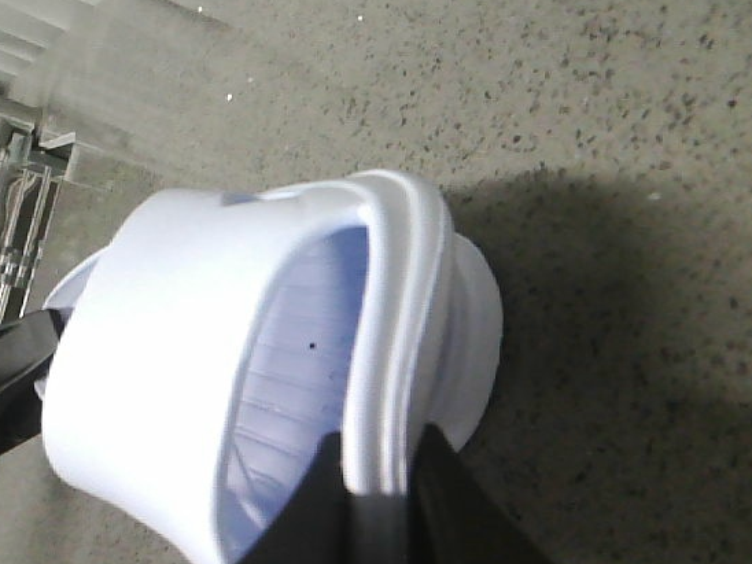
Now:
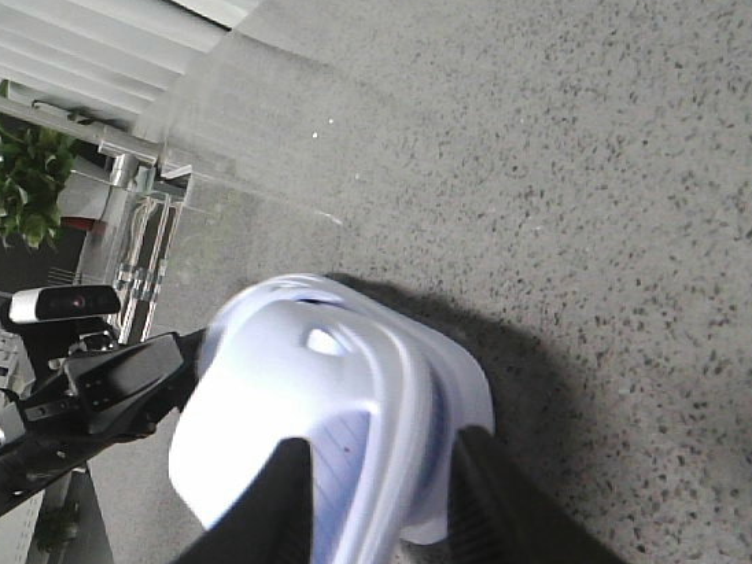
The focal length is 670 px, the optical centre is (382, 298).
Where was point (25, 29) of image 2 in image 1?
out of view
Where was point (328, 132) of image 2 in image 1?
[240, 100]
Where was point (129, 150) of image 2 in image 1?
[0, 114]
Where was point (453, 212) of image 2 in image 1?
hidden
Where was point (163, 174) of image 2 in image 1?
[42, 144]
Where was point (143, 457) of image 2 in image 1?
[13, 475]
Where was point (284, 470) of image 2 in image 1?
on the gripper
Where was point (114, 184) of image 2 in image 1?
out of view
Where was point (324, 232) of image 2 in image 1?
hidden
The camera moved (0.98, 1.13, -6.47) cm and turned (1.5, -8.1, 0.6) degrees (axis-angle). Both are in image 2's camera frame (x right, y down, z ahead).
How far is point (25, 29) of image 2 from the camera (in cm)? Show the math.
Match in image 1: out of view, so can't triangulate
Estimated depth ≈ 108.5 cm
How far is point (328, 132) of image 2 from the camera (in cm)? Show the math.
Match in image 1: (240, 100)
Lens distortion: small
Corrected for the turn = (240, 100) rotated by (-1.5, 8.1, -0.6) degrees = (335, 124)
Parallax in y = 124 - 132 = -8 px, too small to triangulate
Estimated depth ≈ 48.0 cm
